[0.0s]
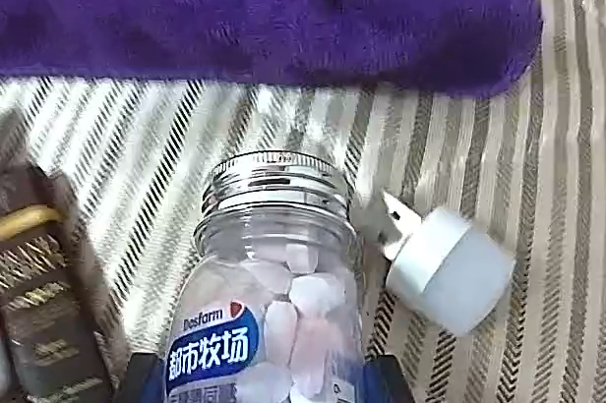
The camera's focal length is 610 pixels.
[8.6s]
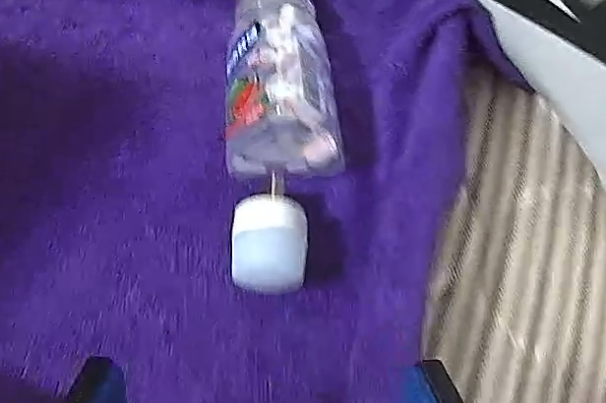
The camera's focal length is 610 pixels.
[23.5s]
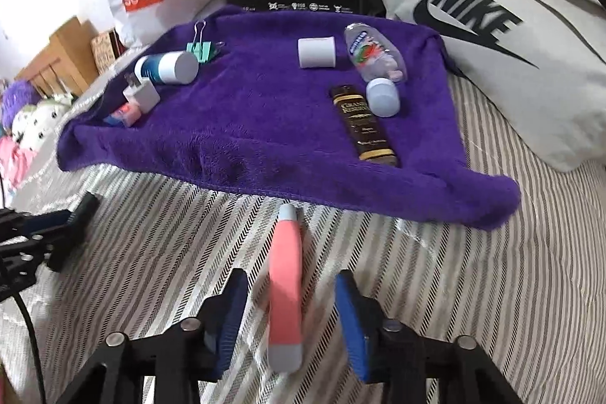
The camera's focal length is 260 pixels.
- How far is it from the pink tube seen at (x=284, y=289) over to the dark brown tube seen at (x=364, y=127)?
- 0.11 m
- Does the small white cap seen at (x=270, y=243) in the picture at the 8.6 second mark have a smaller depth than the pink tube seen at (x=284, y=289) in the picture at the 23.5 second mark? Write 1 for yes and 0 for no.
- 0
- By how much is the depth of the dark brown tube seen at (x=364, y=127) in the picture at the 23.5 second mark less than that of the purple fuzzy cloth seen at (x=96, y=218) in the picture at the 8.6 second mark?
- 0.06 m
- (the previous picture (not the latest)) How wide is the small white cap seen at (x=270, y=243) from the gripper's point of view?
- 0.02 m
